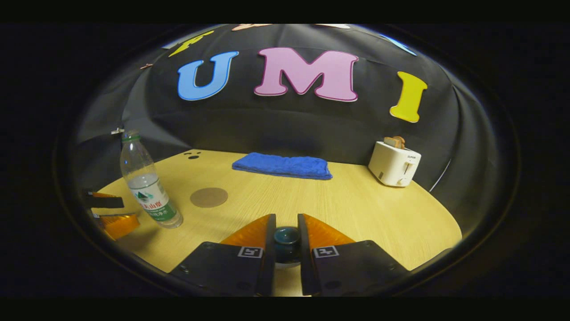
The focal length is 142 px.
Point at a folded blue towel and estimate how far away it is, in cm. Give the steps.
Pixel: (282, 165)
Edges: (235, 161), (328, 169)
Size in pixels = √((328 − 235)² + (169 − 161)²) = 93 px
Actual size ≈ 36.8 cm
Distance from the camera = focal length × actual size ÷ size in pixels = 142 × 36.8 ÷ 93 = 56.2 cm
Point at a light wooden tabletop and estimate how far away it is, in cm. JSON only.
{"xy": [357, 200], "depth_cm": 36.7}
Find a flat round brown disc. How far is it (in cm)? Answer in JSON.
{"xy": [209, 197], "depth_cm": 32.8}
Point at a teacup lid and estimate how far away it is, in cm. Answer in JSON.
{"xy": [286, 238], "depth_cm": 10.5}
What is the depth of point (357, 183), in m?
0.473
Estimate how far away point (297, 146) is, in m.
0.628
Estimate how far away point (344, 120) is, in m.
0.531
